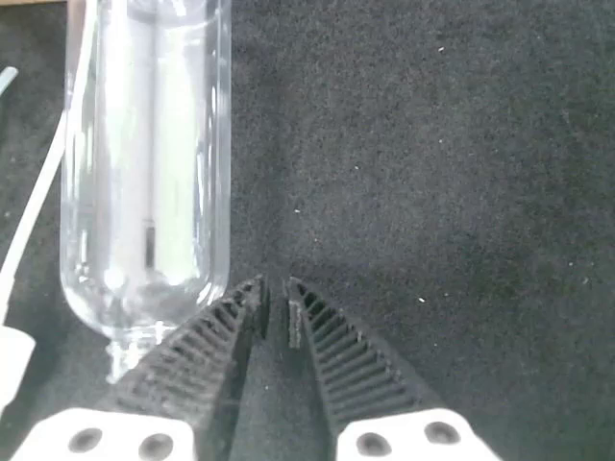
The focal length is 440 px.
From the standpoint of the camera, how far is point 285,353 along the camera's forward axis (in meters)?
0.139

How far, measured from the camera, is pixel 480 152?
145 millimetres

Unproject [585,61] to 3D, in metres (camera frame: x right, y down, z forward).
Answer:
(0.096, -0.055, 0.147)

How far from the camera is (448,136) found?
14.5cm

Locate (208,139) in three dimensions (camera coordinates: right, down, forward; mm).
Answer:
(-30, -27, 139)

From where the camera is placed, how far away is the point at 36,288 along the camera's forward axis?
0.450 feet

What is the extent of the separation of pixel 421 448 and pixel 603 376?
0.333 feet

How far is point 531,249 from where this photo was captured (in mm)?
144

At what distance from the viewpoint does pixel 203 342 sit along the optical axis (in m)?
0.104

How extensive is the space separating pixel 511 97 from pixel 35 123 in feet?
0.511

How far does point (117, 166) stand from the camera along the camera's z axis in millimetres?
132

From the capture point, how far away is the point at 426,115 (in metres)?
0.145

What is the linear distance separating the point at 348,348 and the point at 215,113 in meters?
0.085

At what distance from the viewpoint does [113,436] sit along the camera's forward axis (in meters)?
0.077

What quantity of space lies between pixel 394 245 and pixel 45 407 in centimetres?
12.0

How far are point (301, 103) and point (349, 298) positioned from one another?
0.066 m

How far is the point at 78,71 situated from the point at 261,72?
5.7 cm

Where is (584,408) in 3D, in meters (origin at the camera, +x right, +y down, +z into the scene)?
(0.092, 0.059, 0.141)
